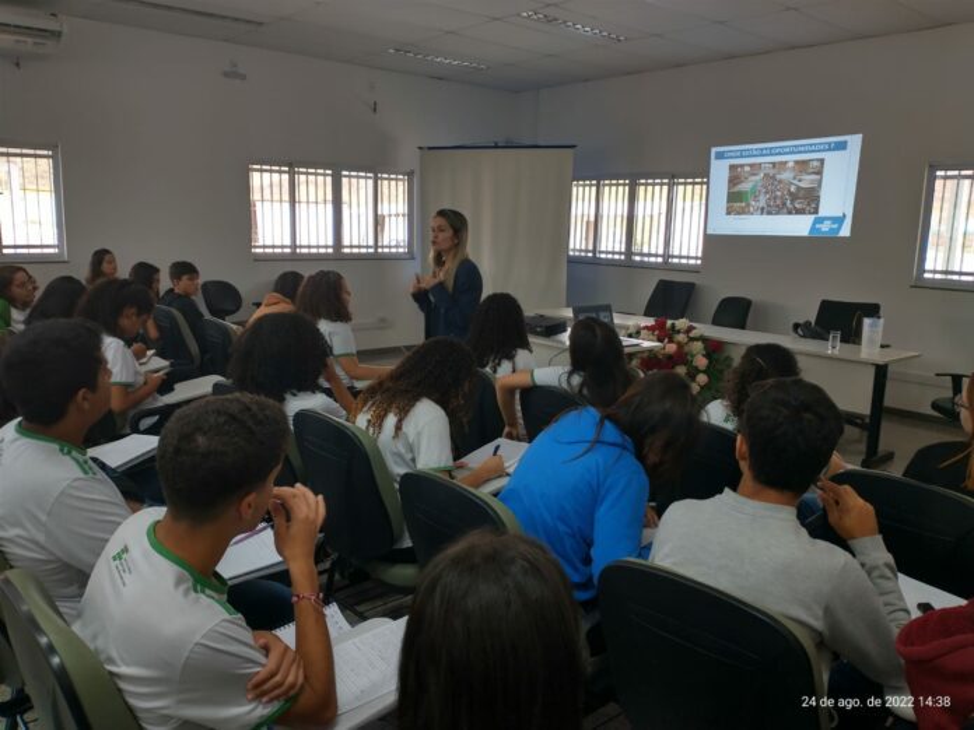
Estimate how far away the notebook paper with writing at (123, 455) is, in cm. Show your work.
Endpoints: (95, 458), (158, 436)
Physical size: about 23.0 cm
Size in pixels = sqrt((158 - 95)^2 + (458 - 436)^2) = 67 px
Focal length: about 710 px
Depth = focal length * physical size / size in pixels = 710 * 23.0 / 67 = 243.7 cm
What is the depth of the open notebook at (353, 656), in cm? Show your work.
Endpoints: (275, 631), (404, 630)
Physical size: about 24.6 cm
Size in pixels = sqrt((404 - 275)^2 + (631 - 630)^2) = 129 px
Depth = focal length * physical size / size in pixels = 710 * 24.6 / 129 = 135.4 cm
